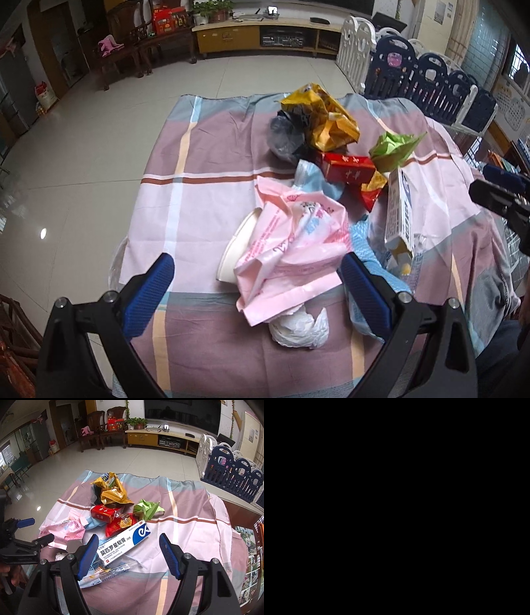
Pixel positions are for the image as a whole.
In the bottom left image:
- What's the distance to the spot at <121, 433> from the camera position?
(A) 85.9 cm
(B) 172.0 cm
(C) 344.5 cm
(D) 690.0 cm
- (B)
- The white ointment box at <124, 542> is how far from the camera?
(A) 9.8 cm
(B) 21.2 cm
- (B)
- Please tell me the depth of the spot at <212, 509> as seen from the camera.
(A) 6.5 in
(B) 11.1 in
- (B)
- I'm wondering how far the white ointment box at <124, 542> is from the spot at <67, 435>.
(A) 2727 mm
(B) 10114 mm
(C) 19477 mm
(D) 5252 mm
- (D)
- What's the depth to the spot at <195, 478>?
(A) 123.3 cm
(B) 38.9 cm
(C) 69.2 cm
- (A)
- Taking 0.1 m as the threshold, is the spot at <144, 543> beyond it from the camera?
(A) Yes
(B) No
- (A)
